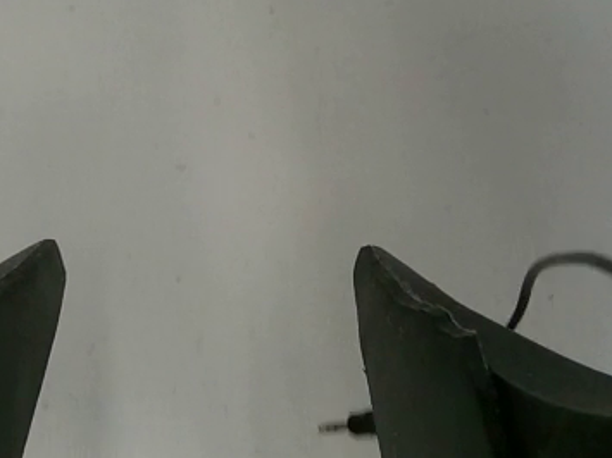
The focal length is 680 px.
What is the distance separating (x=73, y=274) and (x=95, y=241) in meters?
0.021

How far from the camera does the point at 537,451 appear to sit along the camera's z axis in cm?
7.0

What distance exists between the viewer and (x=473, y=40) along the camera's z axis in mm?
411

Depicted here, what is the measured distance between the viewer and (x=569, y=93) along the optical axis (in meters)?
0.400

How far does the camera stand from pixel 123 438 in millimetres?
314

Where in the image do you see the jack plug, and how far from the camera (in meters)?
[347,422], 0.324 meters

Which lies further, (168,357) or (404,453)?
(168,357)

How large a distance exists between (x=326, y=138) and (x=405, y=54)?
3.00 inches

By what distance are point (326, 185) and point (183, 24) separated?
137 millimetres

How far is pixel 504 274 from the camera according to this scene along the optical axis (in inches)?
14.05

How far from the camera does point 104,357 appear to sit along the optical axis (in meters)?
0.327

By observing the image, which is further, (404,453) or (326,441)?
(326,441)

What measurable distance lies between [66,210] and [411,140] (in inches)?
7.62

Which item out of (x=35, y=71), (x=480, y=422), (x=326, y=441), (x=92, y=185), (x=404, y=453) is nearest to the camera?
(x=480, y=422)

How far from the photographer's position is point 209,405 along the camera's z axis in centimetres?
32.2

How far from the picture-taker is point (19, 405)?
0.122 m

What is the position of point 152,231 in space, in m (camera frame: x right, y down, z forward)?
(-0.081, 0.001, 0.353)

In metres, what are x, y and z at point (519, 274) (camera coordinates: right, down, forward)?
(0.108, 0.023, 0.357)
